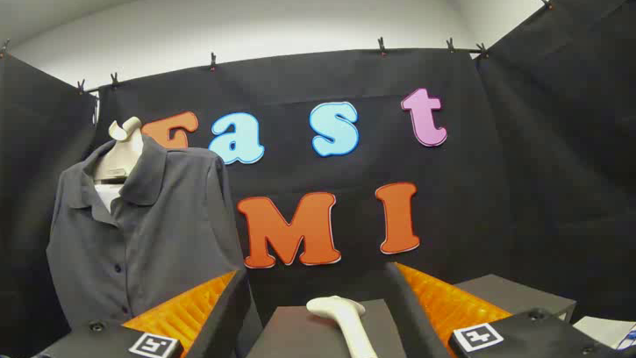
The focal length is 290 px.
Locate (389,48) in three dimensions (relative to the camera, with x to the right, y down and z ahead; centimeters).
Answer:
(38.0, -77.0, 132.1)

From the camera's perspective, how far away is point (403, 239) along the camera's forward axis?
3.733 feet

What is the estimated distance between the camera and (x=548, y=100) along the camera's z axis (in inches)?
35.74

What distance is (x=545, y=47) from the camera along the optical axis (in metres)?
0.844

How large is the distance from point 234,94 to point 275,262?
33.90 inches

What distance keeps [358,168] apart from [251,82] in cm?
66.8

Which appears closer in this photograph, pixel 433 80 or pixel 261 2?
pixel 433 80

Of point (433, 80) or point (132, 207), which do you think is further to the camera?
point (433, 80)

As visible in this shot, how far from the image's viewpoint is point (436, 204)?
1165 millimetres

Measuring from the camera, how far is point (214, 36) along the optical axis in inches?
69.26

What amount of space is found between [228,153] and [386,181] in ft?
2.196

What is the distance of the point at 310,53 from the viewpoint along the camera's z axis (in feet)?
4.248

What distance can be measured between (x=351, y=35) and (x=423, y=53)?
732mm

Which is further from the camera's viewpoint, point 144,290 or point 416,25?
point 416,25

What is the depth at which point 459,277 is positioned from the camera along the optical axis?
3.649 ft

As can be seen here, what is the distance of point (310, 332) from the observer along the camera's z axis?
0.498m

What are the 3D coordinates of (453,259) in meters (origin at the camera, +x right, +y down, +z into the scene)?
(0.596, 0.417, 1.127)
